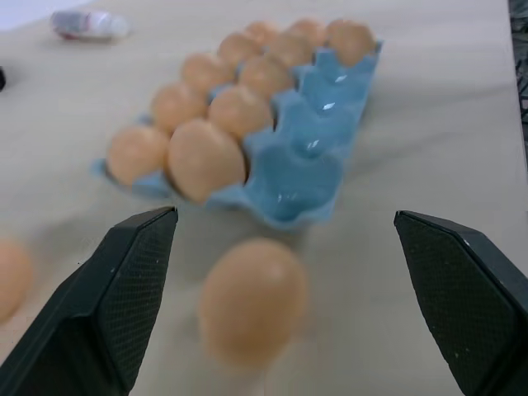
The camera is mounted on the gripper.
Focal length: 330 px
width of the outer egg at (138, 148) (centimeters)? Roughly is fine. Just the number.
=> 4
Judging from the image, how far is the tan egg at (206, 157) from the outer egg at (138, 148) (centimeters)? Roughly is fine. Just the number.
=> 4
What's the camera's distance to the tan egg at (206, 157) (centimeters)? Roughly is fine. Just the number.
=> 17
